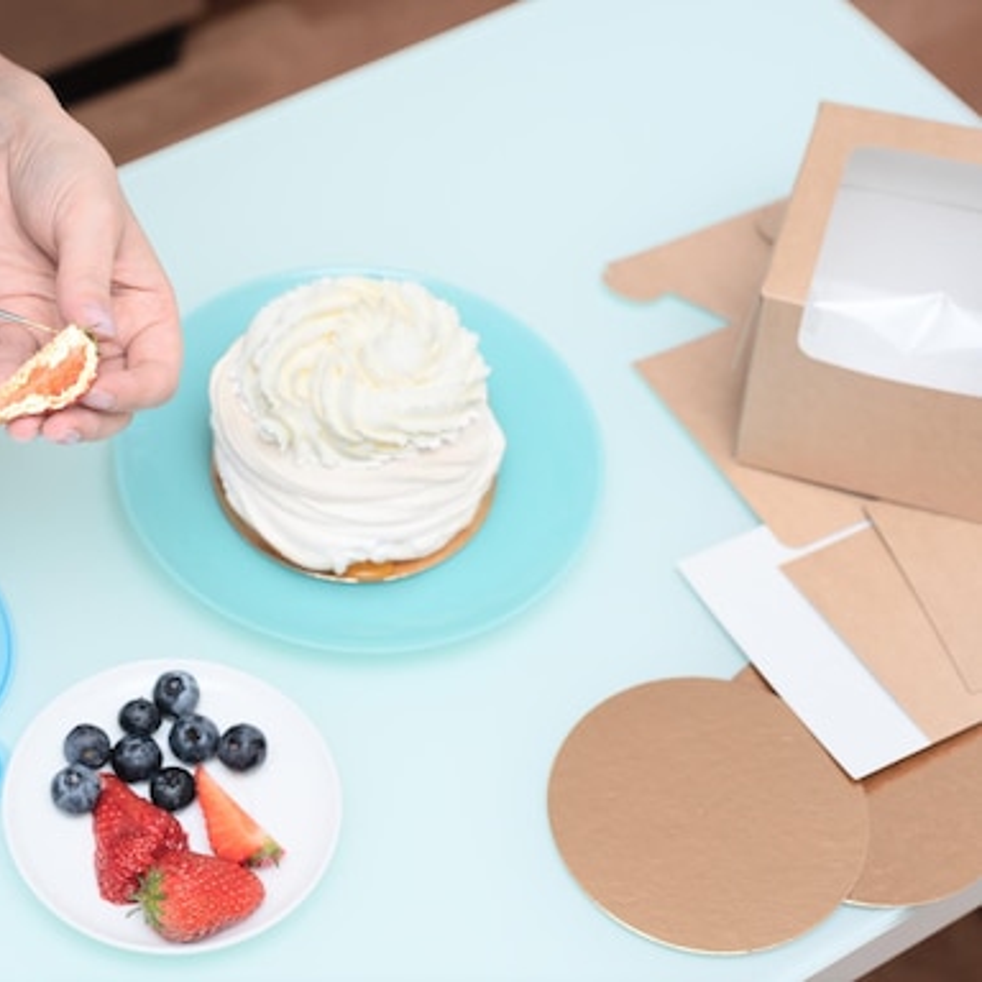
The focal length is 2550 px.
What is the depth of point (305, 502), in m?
0.979
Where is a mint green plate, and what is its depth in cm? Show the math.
Location: (395, 607)
Edges: (124, 499), (599, 484)
Apparent size = sqrt((599 - 124)^2 + (499 - 484)^2) = 475 px
Actual size: about 18.9 cm
Depth = focal length * actual size / apparent size = 2550 * 18.9 / 475 = 101.5 cm
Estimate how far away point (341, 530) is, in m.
0.979
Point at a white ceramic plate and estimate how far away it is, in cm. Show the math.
Location: (259, 791)
Edges: (3, 822), (338, 783)
Apparent size = sqrt((338 - 3)^2 + (822 - 783)^2) = 337 px
Actual size: about 12.3 cm
Depth = focal length * actual size / apparent size = 2550 * 12.3 / 337 = 93.1 cm
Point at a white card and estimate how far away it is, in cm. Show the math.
Location: (801, 650)
Edges: (717, 545), (893, 763)
Apparent size = sqrt((893 - 717)^2 + (763 - 545)^2) = 280 px
Actual size: about 10.6 cm
Depth = focal length * actual size / apparent size = 2550 * 10.6 / 280 = 96.5 cm
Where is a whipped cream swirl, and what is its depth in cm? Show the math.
Location: (354, 423)
Edges: (346, 277), (361, 561)
Apparent size = sqrt((361 - 346)^2 + (561 - 277)^2) = 284 px
Actual size: about 10.9 cm
Depth = focal length * actual size / apparent size = 2550 * 10.9 / 284 = 97.9 cm
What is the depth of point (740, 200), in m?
1.127
